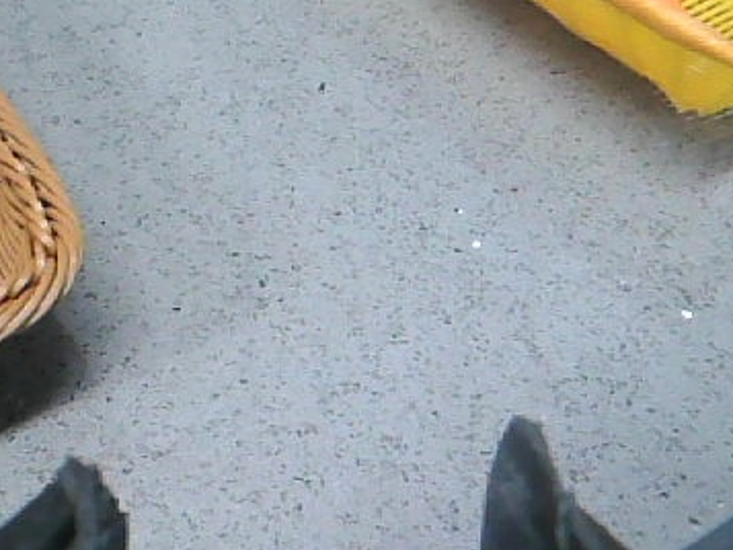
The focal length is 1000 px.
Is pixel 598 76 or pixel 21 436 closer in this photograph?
pixel 21 436

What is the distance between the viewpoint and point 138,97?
43.5 cm

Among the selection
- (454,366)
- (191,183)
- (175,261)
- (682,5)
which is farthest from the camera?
(682,5)

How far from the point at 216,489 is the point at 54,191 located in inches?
4.11

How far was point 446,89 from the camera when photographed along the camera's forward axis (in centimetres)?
45.0

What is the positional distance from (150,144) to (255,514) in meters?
0.176

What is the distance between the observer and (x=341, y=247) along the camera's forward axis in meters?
0.385

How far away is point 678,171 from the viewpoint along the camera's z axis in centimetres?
42.3

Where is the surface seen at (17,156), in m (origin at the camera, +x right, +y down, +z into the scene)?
(-0.108, -0.036, 0.310)

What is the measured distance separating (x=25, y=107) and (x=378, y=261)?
168 millimetres

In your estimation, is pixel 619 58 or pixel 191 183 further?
pixel 619 58

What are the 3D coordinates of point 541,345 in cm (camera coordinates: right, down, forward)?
(6.2, 2.5, 36.0)

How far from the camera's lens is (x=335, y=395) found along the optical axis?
0.340 meters

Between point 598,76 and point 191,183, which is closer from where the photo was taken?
point 191,183

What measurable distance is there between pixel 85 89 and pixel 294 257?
13.2cm

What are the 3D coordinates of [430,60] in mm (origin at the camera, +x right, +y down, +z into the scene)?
(29, -97, 462)

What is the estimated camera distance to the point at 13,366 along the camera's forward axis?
337mm

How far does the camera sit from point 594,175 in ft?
1.374

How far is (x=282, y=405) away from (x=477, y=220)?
0.378 feet

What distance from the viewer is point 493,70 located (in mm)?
459

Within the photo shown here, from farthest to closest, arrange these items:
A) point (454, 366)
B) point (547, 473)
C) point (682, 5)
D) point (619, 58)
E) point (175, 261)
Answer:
1. point (682, 5)
2. point (619, 58)
3. point (175, 261)
4. point (454, 366)
5. point (547, 473)

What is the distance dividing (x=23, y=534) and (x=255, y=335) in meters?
0.261

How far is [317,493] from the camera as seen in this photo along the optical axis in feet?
1.033
